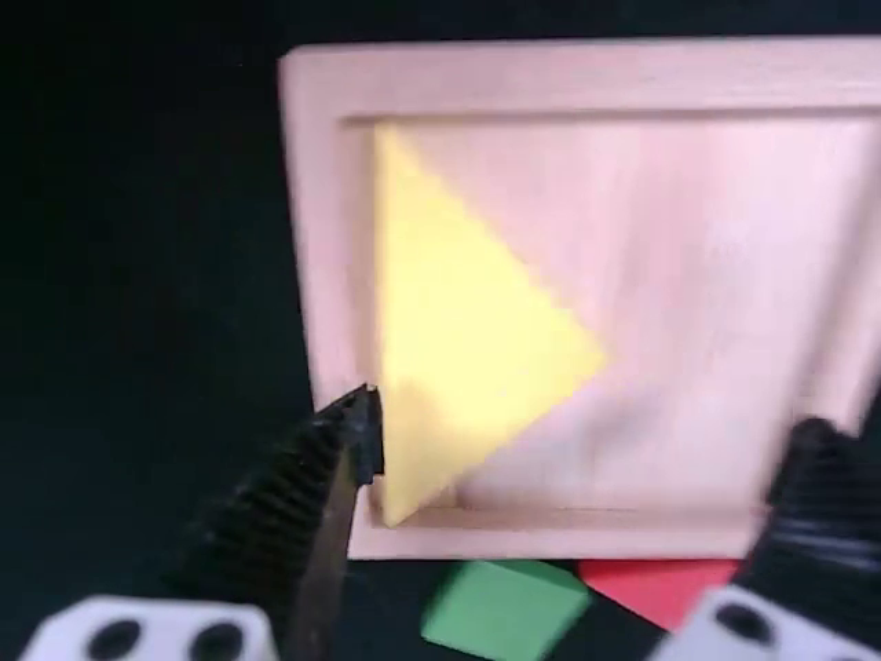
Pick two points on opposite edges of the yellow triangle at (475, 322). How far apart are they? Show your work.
Physical size: about 4.5 cm
Endpoints: (376, 325), (578, 319)
Size in pixels = sqrt((578 - 376)^2 + (325 - 319)^2) = 202 px
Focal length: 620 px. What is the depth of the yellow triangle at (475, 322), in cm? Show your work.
Depth = focal length * physical size / size in pixels = 620 * 4.5 / 202 = 13.8 cm
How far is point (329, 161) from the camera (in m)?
0.124
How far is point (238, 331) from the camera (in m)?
0.145
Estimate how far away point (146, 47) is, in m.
0.117
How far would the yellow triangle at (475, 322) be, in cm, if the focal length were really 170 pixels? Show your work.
Depth = focal length * physical size / size in pixels = 170 * 4.5 / 202 = 3.8 cm
